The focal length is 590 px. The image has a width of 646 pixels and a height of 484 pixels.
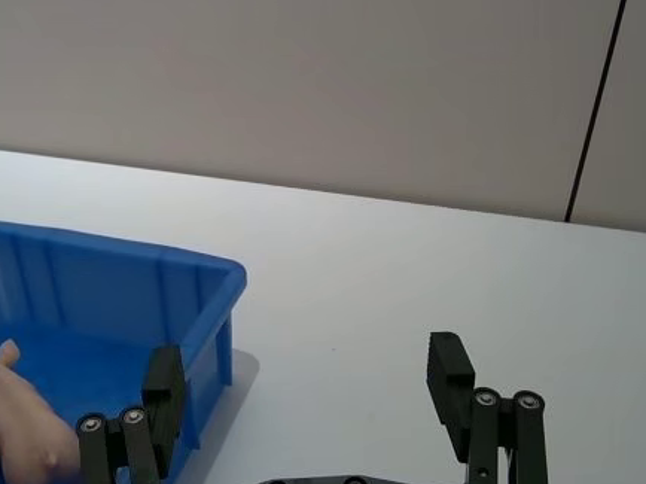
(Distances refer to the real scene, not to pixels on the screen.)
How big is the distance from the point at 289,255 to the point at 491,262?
157mm

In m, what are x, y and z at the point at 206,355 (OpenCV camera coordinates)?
(-0.060, 0.057, 0.299)

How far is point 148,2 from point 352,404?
1.275 feet

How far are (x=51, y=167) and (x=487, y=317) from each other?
444 millimetres

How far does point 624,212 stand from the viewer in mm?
511

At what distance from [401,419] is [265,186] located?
296mm

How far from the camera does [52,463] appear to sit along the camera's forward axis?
24.4cm

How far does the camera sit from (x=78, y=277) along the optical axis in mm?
347

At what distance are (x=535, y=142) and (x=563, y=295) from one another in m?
0.141

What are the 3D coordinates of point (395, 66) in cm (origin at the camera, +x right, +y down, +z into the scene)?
(6.1, -14.8, 48.9)

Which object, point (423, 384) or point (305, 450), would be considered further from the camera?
point (423, 384)

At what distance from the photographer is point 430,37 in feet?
1.547

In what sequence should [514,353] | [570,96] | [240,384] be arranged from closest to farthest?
[240,384], [514,353], [570,96]

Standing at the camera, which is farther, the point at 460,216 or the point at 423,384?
the point at 460,216

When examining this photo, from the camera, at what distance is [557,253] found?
475 mm

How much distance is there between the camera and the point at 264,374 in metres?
0.352

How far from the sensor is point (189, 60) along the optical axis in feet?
1.722

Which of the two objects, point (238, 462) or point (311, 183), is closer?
point (238, 462)

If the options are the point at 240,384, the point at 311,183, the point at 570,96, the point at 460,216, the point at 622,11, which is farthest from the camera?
the point at 311,183

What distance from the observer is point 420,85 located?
1.620ft

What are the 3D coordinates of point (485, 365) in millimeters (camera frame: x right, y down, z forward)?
(98, 74, 365)

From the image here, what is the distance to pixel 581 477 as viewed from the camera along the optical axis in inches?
11.85

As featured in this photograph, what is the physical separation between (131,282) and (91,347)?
0.184 feet
